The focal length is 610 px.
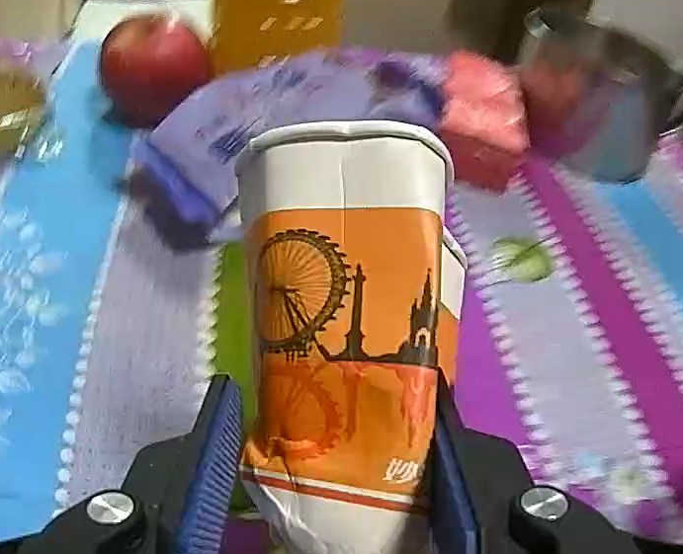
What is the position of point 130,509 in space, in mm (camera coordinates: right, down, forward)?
(-27, 30, 71)

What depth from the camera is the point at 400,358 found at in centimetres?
10.4

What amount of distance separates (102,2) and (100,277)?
105.92 inches

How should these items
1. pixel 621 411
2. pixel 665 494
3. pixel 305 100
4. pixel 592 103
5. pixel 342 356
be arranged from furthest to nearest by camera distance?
pixel 592 103 > pixel 305 100 > pixel 621 411 > pixel 665 494 > pixel 342 356

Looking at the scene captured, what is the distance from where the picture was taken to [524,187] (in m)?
0.408

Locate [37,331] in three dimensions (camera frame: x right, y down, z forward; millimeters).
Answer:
(-141, 26, 255)

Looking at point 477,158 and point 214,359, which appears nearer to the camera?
point 214,359

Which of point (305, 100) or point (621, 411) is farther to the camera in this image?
point (305, 100)

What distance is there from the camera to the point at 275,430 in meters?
0.106

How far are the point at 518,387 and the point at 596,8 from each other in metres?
1.271

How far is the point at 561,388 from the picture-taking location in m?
0.282

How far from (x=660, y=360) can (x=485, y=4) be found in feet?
4.557

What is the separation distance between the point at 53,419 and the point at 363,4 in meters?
1.417

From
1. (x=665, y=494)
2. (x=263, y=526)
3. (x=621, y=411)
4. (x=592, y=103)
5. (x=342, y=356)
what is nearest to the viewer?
(x=342, y=356)

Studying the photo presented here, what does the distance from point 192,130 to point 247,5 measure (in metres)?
0.100

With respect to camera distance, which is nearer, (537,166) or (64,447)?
(64,447)

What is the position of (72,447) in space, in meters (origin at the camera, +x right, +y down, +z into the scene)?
(-0.106, 0.069, 0.218)

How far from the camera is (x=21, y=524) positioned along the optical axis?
0.190 m

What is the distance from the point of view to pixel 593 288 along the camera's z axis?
1.123 ft

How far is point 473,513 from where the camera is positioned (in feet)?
0.244

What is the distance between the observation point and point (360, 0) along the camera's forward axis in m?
1.409

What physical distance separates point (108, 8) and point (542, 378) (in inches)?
107.03

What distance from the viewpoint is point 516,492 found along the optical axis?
0.259 ft
